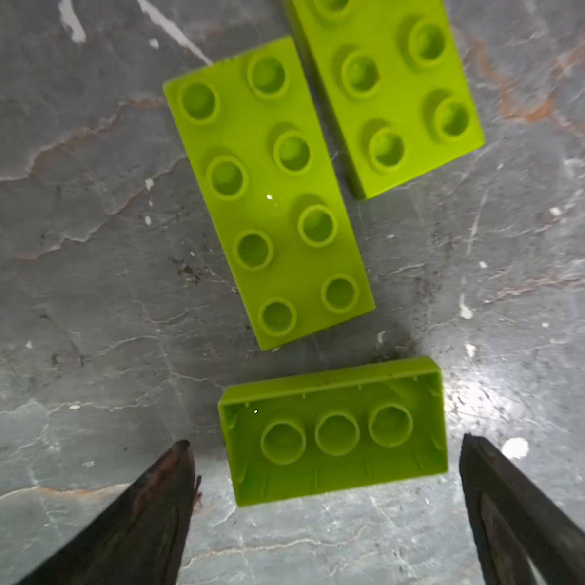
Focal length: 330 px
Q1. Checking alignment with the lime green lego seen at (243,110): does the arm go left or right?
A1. Left.

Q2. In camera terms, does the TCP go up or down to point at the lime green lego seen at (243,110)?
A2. Up.

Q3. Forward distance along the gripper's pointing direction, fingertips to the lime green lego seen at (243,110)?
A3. 0.9 in.

